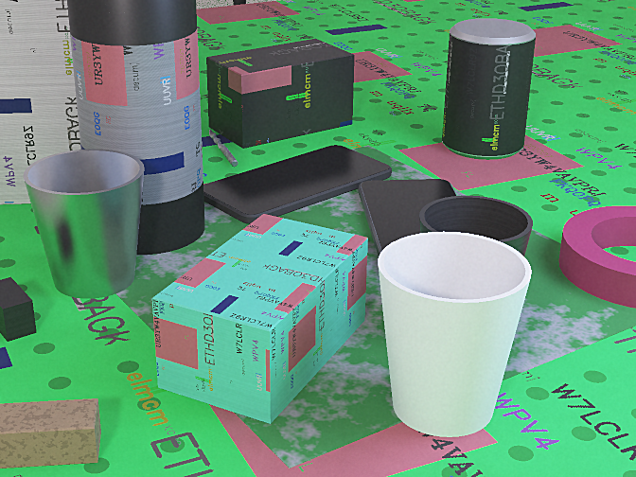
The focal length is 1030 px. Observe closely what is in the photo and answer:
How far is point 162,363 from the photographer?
58.7cm

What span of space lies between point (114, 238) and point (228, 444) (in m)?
0.183

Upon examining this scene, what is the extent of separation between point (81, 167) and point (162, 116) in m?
0.067

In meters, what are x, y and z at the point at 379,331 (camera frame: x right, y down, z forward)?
(0.039, 0.059, 0.656)

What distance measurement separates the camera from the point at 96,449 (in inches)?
20.90

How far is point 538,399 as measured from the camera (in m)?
0.593

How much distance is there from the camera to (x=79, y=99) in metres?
0.715

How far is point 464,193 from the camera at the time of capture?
85.4cm

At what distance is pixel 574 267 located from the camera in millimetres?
712

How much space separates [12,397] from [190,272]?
0.407ft

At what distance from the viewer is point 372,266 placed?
2.414ft

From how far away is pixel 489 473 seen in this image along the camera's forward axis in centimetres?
53.4

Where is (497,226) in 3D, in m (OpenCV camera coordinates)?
(0.113, -0.007, 0.654)

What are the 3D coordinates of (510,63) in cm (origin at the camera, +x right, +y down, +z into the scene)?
(16.3, -14.8, 88.0)

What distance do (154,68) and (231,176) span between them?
7.25 inches

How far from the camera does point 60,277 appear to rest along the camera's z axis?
68.6cm

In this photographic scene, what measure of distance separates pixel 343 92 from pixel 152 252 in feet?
1.014

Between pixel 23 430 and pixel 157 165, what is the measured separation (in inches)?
9.86
